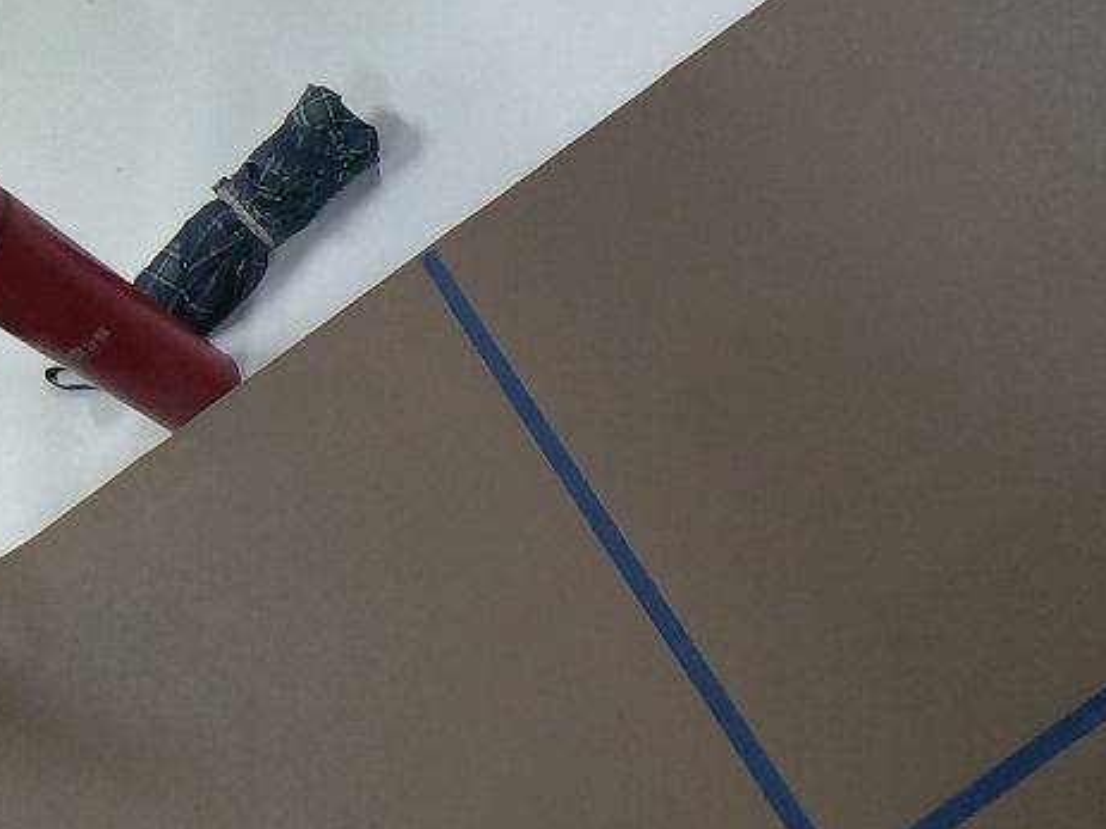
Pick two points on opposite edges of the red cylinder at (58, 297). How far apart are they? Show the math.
True size ~ 6.1 cm
Edge pixels: (26, 341), (89, 257)
Size in pixels = sqrt((89 - 26)**2 + (341 - 257)**2) = 105 px
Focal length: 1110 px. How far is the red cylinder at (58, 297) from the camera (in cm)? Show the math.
Distance = focal length * true size / size in pixels = 1110 * 6.1 / 105 = 64.5 cm
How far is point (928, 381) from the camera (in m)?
0.504
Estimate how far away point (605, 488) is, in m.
0.530
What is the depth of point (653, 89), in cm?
60.8
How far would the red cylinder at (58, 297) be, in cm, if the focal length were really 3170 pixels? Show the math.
Distance = focal length * true size / size in pixels = 3170 * 6.1 / 105 = 184.2 cm
